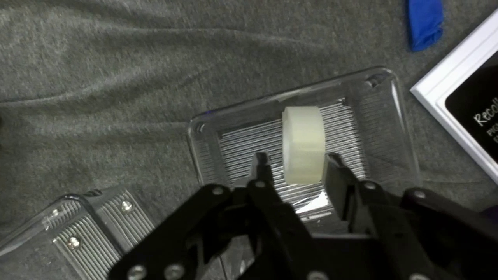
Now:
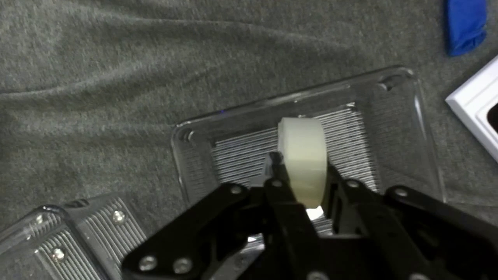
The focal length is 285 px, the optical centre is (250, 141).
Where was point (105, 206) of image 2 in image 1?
[114, 197]
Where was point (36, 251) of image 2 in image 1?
[54, 240]
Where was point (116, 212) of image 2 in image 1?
[123, 202]
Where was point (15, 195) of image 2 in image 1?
[33, 191]
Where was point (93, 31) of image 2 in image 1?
[96, 42]
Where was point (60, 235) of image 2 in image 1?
[74, 225]
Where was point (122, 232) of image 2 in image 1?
[130, 220]
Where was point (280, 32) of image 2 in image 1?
[262, 36]
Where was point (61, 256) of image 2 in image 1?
[77, 244]
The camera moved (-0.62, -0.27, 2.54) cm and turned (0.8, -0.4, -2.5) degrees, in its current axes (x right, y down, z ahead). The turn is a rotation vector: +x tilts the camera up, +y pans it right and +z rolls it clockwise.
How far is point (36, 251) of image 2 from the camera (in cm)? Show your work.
Same point in image 1: (54, 240)
Lens distortion: small
Corrected for the turn = (54, 240) rotated by (-0.8, 0.4, 2.5) degrees = (52, 235)
Shift in x = 52 - 36 = 16 px
Pixels from centre = 52 - 250 = -198 px
Depth = (focal length * move right - pixels from centre * move ahead) / shift = (285 * (-0.62) - (-198) * 2.54) / 16 = (-176.7 - (-502.92)) / 16 = 326.22 / 16 = 20.4 cm
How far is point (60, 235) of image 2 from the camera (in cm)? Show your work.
Same point in image 1: (74, 225)
Lens distortion: small
Corrected for the turn = (74, 225) rotated by (-0.8, 0.4, 2.5) degrees = (72, 221)
Shift in y = 221 - 235 = -14 px
Pixels from centre = 221 - 141 = 80 px
Depth = (focal length * move down - pixels from centre * move ahead) / shift = (285 * (-0.27) - 80 * 2.54) / (-14) = (-76.95 - 203.2) / (-14) = -280.15 / (-14) = 20.0 cm
